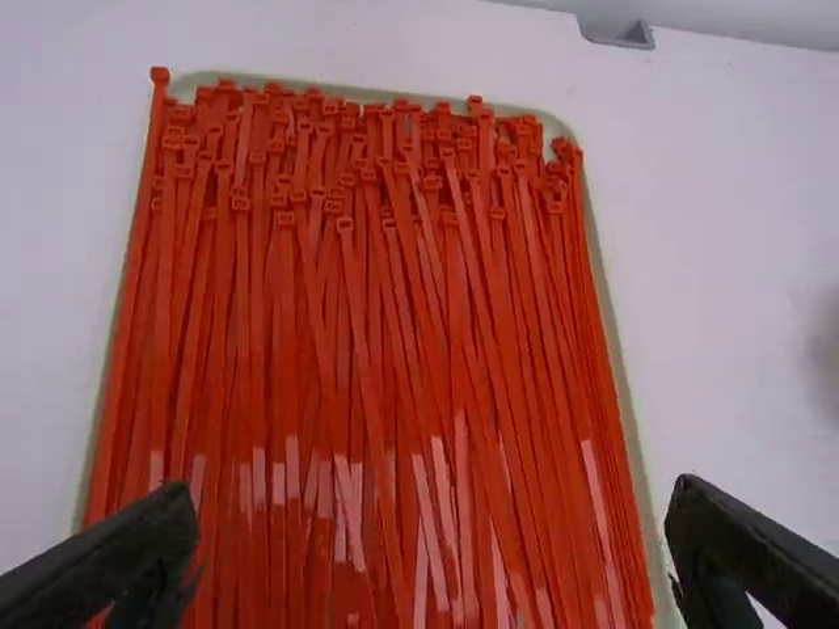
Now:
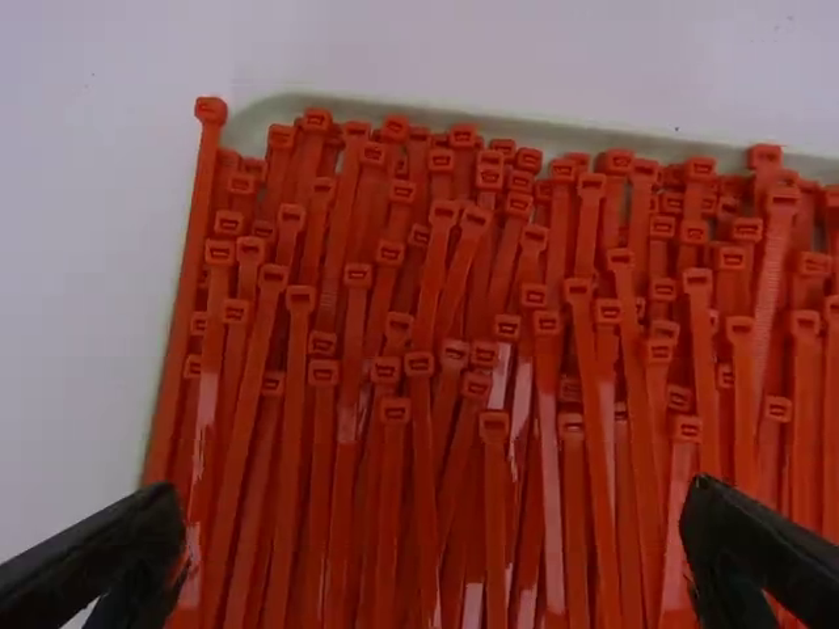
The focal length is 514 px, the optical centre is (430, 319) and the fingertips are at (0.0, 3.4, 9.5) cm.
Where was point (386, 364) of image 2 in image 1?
[278, 196]
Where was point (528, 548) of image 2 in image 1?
[373, 285]
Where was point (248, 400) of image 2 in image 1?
[193, 221]
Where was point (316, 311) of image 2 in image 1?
[234, 175]
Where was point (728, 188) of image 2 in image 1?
[459, 118]
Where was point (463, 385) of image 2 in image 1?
[325, 206]
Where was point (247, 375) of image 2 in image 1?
[192, 207]
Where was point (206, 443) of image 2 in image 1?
[168, 245]
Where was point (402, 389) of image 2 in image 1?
[289, 212]
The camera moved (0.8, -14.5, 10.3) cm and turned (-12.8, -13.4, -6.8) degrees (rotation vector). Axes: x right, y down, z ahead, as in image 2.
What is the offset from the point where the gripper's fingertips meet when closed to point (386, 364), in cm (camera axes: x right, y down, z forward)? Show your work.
In image 1: (278, 196)
Lens distortion: small
With the camera's turn undone = (278, 196) rotated by (12.8, 13.4, 6.8) degrees = (418, 62)
Parallax in y = 62 - 364 = -302 px
Pixels from centre = 62 - 319 = -257 px
Depth = (focal length × move down - pixels from centre × move ahead) / parallax = (514 × (-14.5) - (-257) × 10.3) / (-302) = (-7453 - (-2647.1)) / (-302) = -4805.9 / (-302) = 15.9 cm
Right of the camera = (x - centre x) × depth / focal length = (386 - 430) × 15.9 / 514 = -1.4 cm
Down from the camera = (y - centre y) × depth / focal length = (364 - 319) × 15.9 / 514 = 1.4 cm
Offset = (right, down, depth) - fingertips = (-1.4, 1.4, 15.9) - (0.0, 3.4, 9.5) = (-1.4, -2.0, 6.4) cm
Would the fingertips close on that exact spot? no
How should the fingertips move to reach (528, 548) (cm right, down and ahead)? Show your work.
In image 1: (373, 285)
Lens distortion: small
With the camera's turn undone = (373, 285) rotated by (12.8, 13.4, 6.8) degrees = (506, 166)
Parallax in y = 166 - 548 = -382 px
Pixels from centre = 166 - 319 = -153 px
Depth = (focal length × move down - pixels from centre × move ahead) / parallax = (514 × (-14.5) - (-153) × 10.3) / (-382) = (-7453 - (-1575.9)) / (-382) = -5877.1 / (-382) = 15.4 cm
Right of the camera = (x - centre x) × depth / focal length = (528 - 430) × 15.4 / 514 = 2.9 cm
Down from the camera = (y - centre y) × depth / focal length = (548 - 319) × 15.4 / 514 = 6.9 cm
Offset = (right, down, depth) - fingertips = (2.9, 6.9, 15.4) - (0.0, 3.4, 9.5) = (2.9, 3.5, 5.9) cm
Would the fingertips close on that exact spot? no
